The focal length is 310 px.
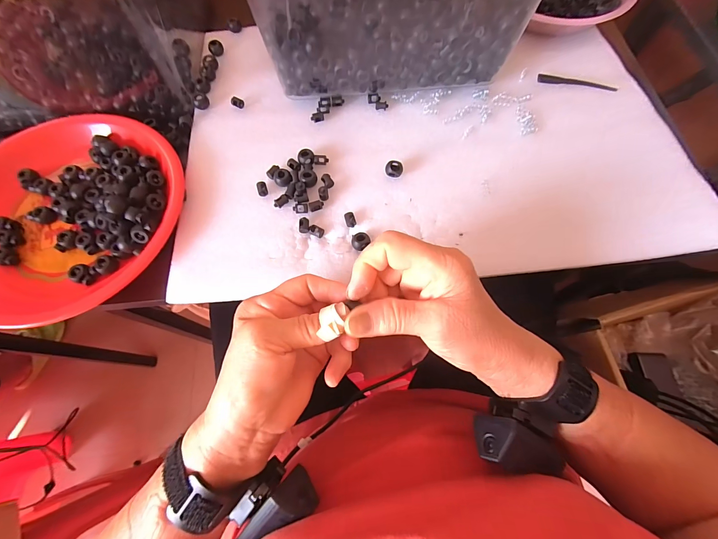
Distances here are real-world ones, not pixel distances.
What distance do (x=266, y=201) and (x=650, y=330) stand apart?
0.664 metres

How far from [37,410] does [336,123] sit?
125.8cm

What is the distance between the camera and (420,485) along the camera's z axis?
216 mm

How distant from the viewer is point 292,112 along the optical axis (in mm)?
365

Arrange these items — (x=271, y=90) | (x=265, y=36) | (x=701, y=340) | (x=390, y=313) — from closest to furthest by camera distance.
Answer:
(x=390, y=313)
(x=265, y=36)
(x=271, y=90)
(x=701, y=340)

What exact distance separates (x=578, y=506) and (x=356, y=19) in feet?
1.510

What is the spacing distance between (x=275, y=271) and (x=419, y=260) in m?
0.148

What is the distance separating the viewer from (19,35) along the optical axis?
35.2 centimetres

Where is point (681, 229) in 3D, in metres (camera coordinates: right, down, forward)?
(0.301, -0.037, 0.293)

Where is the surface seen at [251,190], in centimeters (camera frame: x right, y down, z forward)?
(-11.1, -8.2, 32.4)

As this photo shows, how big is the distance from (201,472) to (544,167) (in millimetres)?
405

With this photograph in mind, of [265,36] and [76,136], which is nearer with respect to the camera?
[265,36]

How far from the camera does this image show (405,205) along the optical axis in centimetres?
31.9

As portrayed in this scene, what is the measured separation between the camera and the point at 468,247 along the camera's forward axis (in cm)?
30.3

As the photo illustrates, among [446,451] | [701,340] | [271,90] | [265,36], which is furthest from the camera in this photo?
[701,340]

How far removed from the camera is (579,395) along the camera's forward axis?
0.212 meters

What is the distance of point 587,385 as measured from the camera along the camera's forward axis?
0.714 feet

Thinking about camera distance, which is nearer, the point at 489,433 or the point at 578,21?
the point at 489,433

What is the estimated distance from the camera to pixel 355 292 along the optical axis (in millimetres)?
215

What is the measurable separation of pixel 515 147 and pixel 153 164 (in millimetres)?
389

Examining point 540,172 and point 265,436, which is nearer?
point 265,436

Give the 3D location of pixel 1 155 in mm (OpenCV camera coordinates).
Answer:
(-366, -117, 320)

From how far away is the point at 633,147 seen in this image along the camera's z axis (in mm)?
331
